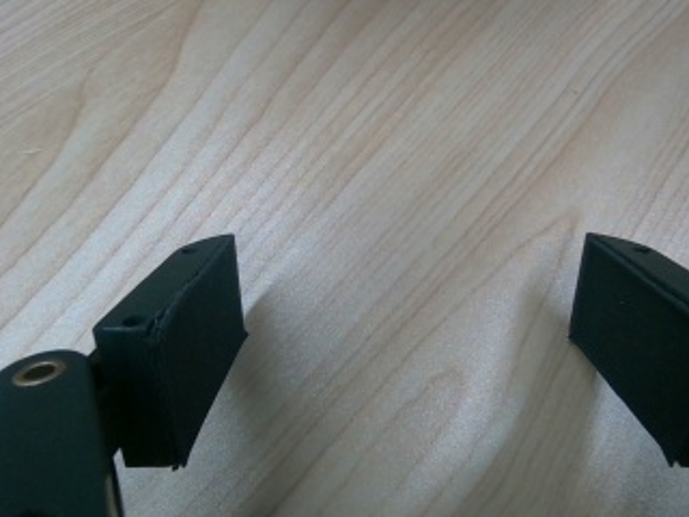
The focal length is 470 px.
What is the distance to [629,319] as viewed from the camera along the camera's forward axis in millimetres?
76

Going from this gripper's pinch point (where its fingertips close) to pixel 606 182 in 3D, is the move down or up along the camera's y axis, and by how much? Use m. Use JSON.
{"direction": "up", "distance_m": 0.028}

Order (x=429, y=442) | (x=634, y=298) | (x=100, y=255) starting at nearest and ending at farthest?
1. (x=634, y=298)
2. (x=429, y=442)
3. (x=100, y=255)

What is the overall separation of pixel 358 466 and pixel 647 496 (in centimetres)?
6.2

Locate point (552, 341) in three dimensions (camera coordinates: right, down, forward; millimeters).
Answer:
(49, 20, 108)

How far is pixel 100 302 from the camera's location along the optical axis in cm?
11.9

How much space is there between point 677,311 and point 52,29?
187mm

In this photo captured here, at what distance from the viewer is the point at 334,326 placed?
4.45 inches

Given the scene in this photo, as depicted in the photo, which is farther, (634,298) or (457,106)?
(457,106)

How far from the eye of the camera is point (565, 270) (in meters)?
0.11

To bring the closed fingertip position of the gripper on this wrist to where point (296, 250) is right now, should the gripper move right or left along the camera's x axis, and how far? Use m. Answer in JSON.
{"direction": "left", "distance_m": 0.028}

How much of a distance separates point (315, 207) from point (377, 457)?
0.208 ft

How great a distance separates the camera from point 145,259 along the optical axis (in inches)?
4.82

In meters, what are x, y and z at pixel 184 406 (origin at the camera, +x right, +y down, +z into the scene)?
(-0.024, 0.022, 0.071)

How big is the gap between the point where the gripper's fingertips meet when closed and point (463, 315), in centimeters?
1.4

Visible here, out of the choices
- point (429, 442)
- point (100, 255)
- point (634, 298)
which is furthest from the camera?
point (100, 255)

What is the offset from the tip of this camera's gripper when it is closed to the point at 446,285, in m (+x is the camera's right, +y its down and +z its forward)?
(0.009, -0.001, 0.002)

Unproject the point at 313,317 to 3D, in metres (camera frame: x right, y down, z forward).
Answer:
(-0.007, 0.014, 0.114)

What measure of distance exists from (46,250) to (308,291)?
0.229 ft

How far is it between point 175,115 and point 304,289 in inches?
2.64

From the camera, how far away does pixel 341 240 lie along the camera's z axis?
0.12 m

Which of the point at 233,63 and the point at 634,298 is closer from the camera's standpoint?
the point at 634,298

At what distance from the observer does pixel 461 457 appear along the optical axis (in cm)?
10.1

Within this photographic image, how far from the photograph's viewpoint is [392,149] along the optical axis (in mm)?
130

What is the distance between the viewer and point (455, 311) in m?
0.11

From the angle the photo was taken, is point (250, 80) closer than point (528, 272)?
No
